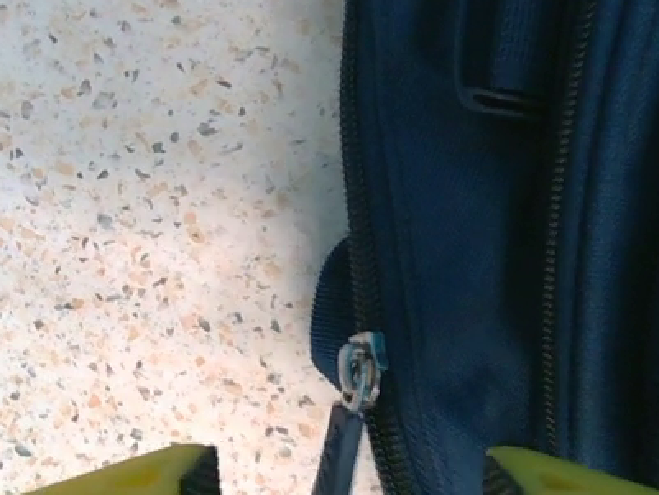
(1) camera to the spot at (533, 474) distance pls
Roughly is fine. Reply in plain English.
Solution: 79 mm, roughly.
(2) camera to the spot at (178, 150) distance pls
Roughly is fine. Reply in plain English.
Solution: 151 mm, roughly.
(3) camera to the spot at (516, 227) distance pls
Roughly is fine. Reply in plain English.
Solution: 118 mm, roughly.
